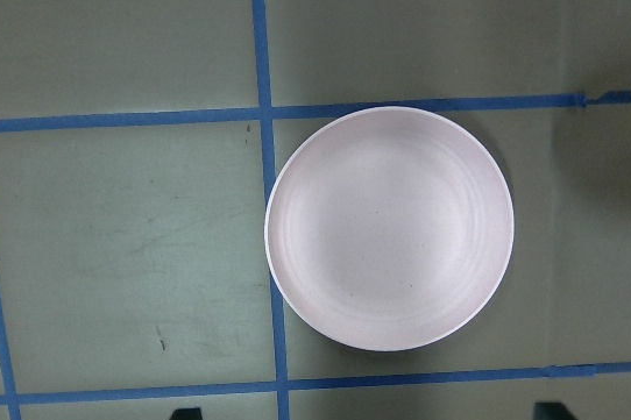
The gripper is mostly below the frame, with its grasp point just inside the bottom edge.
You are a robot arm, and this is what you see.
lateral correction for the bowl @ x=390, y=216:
Right.
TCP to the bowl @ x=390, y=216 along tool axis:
0.296 metres.
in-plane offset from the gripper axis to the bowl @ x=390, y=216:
Right: 0.045 metres; up: 0.033 metres.
